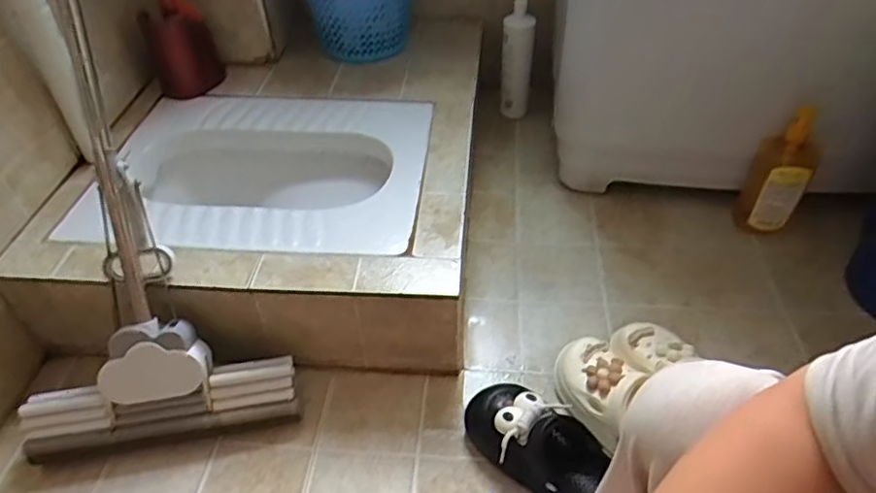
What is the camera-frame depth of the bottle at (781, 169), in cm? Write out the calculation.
Edges: (813, 106), (751, 230)
True size across the line of sight ≈ 22.8 cm
Size in the image = √((813 - 751)² + (230 - 106)²) = 139 px
Focal length ≈ 590 px
Depth = focal length · true size / size in the image = 590 · 22.8 / 139 = 96.8 cm
